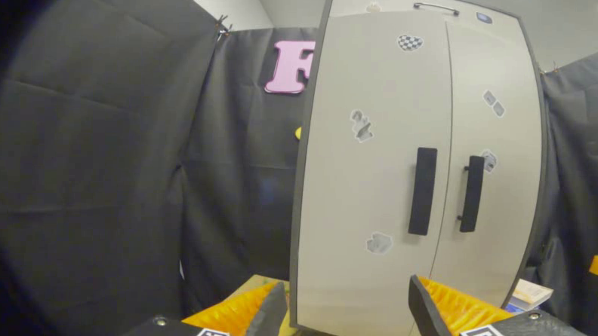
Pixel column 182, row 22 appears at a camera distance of 82cm.
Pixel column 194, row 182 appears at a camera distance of 99cm.
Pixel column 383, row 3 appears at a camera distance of 41cm.
